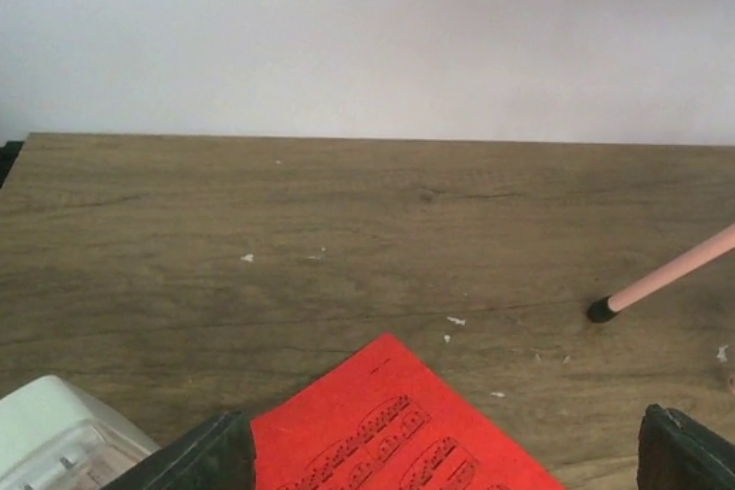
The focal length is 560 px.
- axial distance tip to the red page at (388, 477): 7.8 inches
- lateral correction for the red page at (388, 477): left
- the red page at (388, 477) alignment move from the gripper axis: left 1.5 inches; down 8.9 inches
